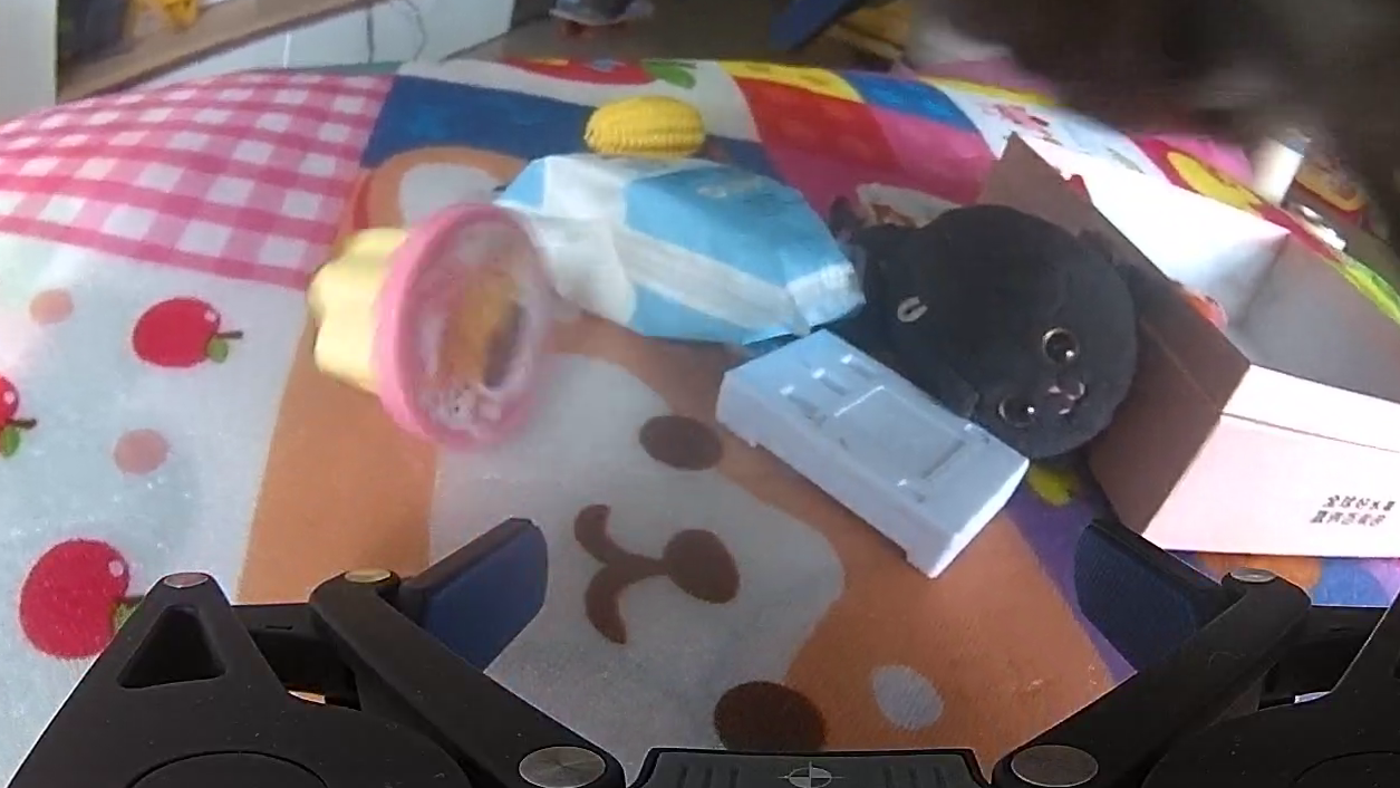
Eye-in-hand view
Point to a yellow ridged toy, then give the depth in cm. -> [646, 125], 36 centimetres
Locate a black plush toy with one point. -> [1006, 335]
